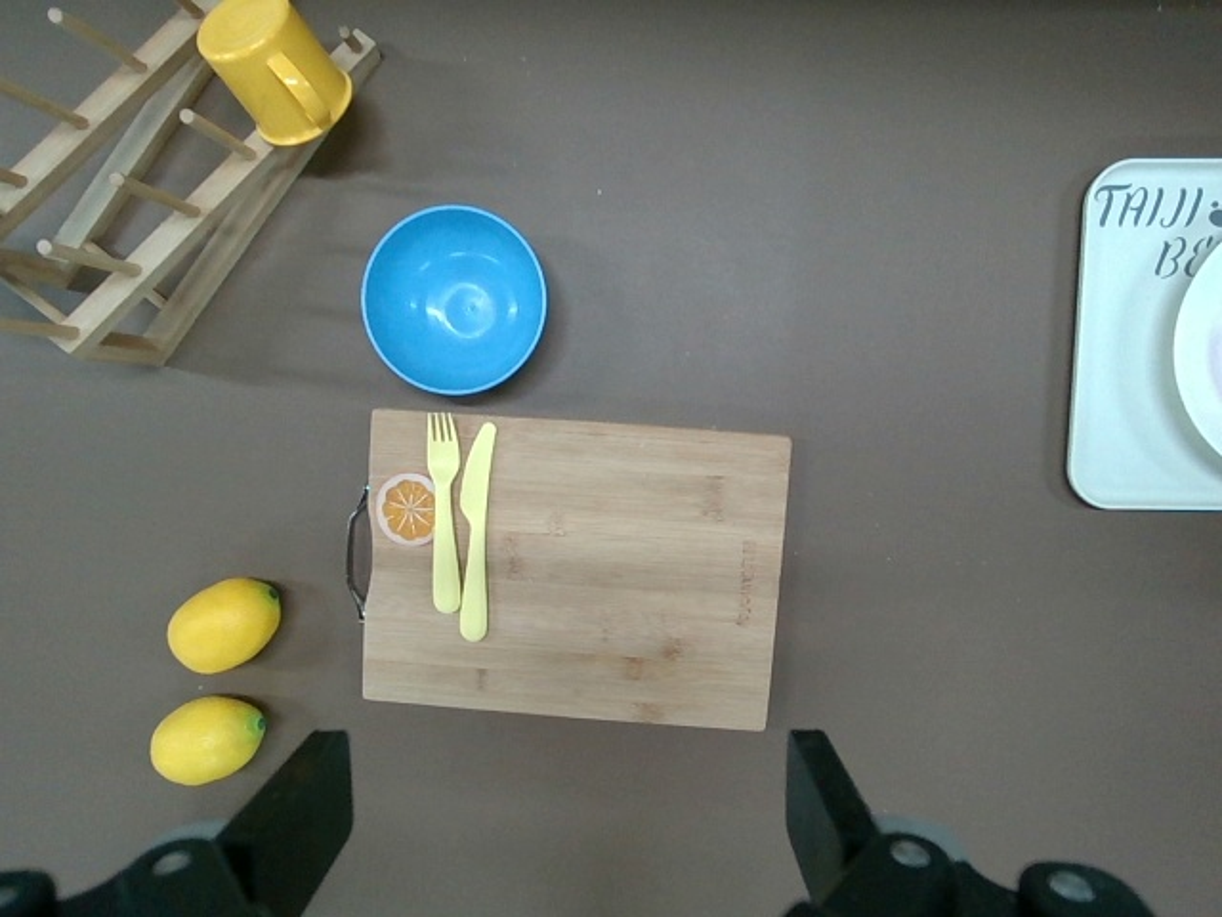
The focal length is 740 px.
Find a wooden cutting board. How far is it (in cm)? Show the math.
Location: (638, 535)
Edges: (373, 554), (777, 584)
Apparent size = √((777 − 373)² + (584 − 554)²) = 405 px
True size ≈ 31.9 cm
Depth = focal length × true size ÷ apparent size = 740 × 31.9 ÷ 405 = 58.3 cm
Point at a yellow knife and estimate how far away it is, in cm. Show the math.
Location: (472, 497)
Edges: (470, 641), (479, 431)
Apparent size = √((479 − 470)² + (641 − 431)²) = 210 px
True size ≈ 16.7 cm
Depth = focal length × true size ÷ apparent size = 740 × 16.7 ÷ 210 = 58.8 cm
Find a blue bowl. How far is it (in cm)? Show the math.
Location: (451, 291)
Edges: (453, 205), (453, 394)
Apparent size = 394 − 205 = 189 px
True size ≈ 13.4 cm
Depth = focal length × true size ÷ apparent size = 740 × 13.4 ÷ 189 = 52.5 cm
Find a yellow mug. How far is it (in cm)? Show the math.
Location: (256, 42)
Edges: (235, 97), (312, 34)
Apparent size = √((312 − 235)² + (97 − 34)²) = 99 px
True size ≈ 6.5 cm
Depth = focal length × true size ÷ apparent size = 740 × 6.5 ÷ 99 = 48.6 cm
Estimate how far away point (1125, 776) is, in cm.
59.5
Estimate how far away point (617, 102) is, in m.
0.563
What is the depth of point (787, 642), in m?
0.595
